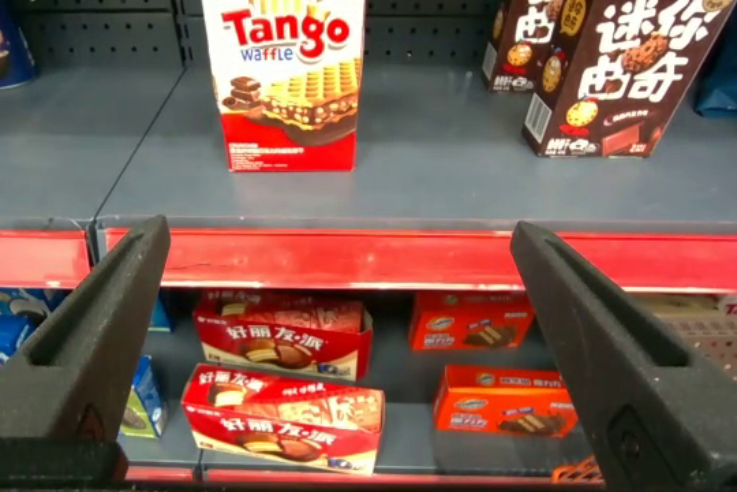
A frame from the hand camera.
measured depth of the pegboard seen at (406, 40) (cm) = 46.5
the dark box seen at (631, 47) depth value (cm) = 27.2
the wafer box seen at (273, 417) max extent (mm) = 212
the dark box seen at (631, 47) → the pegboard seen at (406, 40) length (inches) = 9.3
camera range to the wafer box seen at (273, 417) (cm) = 46.6
